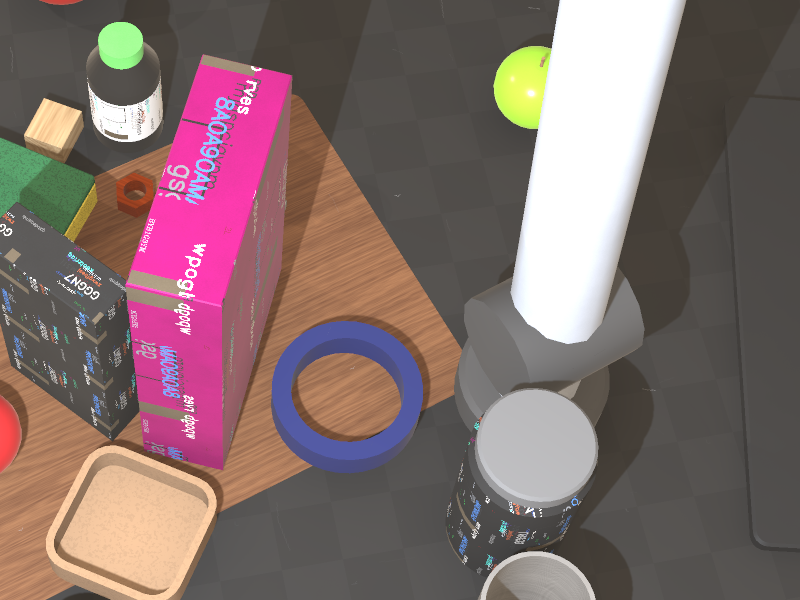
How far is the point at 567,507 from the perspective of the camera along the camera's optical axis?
40.95 inches

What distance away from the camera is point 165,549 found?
1.138 metres

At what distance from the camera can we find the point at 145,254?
962mm

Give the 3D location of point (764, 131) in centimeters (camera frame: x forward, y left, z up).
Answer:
(131.5, -27.3, 12.6)

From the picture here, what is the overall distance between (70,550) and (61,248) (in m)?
0.216

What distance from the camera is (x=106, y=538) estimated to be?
1138 mm

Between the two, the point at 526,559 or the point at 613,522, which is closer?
the point at 526,559

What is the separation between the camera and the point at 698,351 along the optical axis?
124.1 cm

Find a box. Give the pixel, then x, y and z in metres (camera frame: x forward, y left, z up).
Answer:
(210, 260), at (0.964, 0.104, 0.022)

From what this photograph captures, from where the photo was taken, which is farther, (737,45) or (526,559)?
(737,45)

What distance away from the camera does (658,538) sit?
3.854 feet

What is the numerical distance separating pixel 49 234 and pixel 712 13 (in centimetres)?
59.4

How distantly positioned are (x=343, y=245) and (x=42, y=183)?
0.214 m

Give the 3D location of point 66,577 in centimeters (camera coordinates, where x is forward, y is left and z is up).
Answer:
(111.8, 21.2, -17.6)

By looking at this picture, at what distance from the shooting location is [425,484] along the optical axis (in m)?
1.178

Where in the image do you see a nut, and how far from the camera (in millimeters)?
[132, 185], 1253 millimeters

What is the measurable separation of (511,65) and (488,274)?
0.508 ft

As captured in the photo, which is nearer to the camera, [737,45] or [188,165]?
[188,165]

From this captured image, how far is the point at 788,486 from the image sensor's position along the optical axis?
46.73 inches
